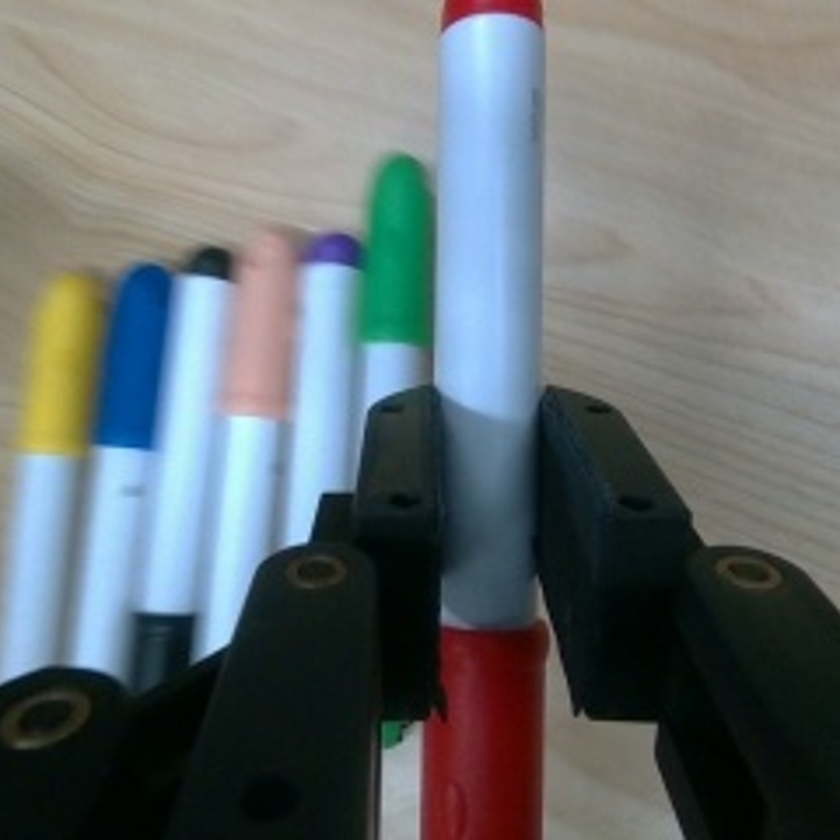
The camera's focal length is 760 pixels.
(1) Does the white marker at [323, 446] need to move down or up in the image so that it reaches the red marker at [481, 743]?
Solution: down
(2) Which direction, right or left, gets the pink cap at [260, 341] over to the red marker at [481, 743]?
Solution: right
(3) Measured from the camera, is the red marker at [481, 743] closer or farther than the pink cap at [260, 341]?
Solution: closer
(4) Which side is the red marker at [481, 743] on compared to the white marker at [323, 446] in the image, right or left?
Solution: right
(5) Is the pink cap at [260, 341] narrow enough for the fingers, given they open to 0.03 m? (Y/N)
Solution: Y
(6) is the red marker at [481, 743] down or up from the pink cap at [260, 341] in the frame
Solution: down
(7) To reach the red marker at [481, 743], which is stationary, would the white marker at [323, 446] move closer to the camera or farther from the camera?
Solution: closer
